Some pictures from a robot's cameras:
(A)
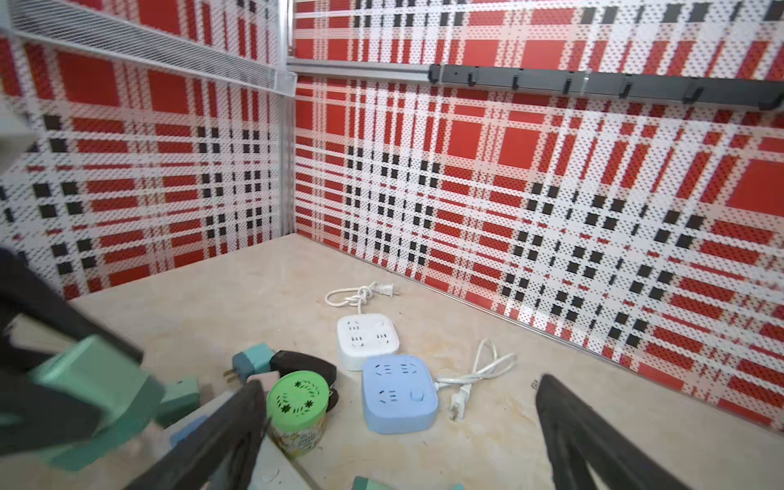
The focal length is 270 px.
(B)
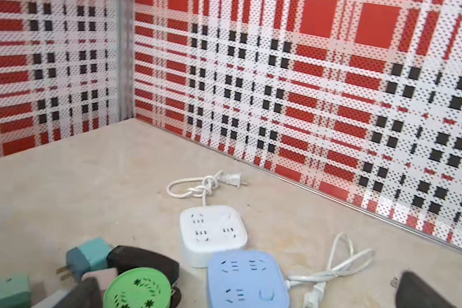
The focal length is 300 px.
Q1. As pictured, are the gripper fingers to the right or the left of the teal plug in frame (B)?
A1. right

